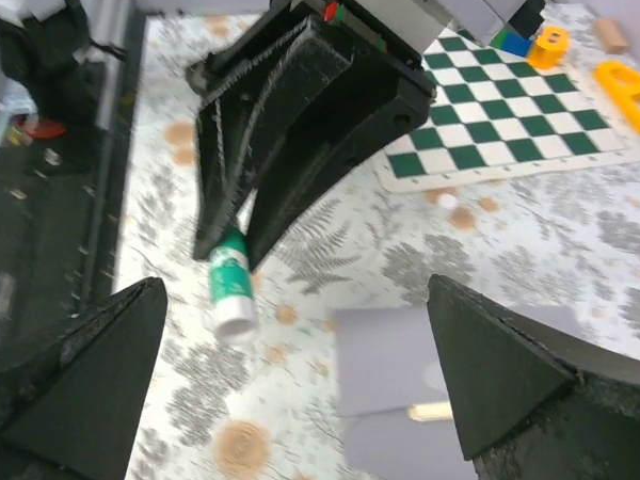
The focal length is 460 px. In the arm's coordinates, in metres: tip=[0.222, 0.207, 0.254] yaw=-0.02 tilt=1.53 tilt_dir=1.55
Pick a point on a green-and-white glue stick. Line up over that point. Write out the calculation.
Green-and-white glue stick: at (235, 316)
Spot straight below the gripper: (296, 456)
Gap right in the picture ≈ -0.025 m
Gap up in the picture ≈ 0.011 m
Picture right, in the arm's axes = (cos(yaw), sin(yaw)) = (cos(-0.02), sin(-0.02)) = (1.000, -0.020)
Picture up, in the arm's axes = (-sin(yaw), cos(yaw)) = (0.020, 1.000)
Move = gap right × picture right + gap up × picture up = -0.025 × (1.000, -0.020) + 0.011 × (0.020, 1.000) = (-0.025, 0.011) m
Goal = tip + move = (0.222, 0.207) + (-0.025, 0.011) = (0.197, 0.218) m
Length of the move = √((-0.025)² + 0.011²) = 0.027 m
Lined up before moving (within 0.02 m)? 0.027 ≥ 0.02, so no
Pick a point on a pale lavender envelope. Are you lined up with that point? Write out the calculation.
Pale lavender envelope: at (401, 449)
Spot straight below the gripper: (296, 456)
Gap right in the picture ≈ 0.080 m
Gap up in the picture ≈ 0.005 m
Picture right, in the arm's axes = (cos(yaw), sin(yaw)) = (cos(-0.02), sin(-0.02)) = (1.000, -0.020)
Picture up, in the arm's axes = (-sin(yaw), cos(yaw)) = (0.020, 1.000)
Move = gap right × picture right + gap up × picture up = 0.080 × (1.000, -0.020) + 0.005 × (0.020, 1.000) = (0.080, 0.003) m
Goal = tip + move = (0.222, 0.207) + (0.080, 0.003) = (0.302, 0.210) m
Length of the move = √(0.080² + 0.003²) = 0.080 m
Lined up (within 0.02 m)? 0.080 ≥ 0.02, so no
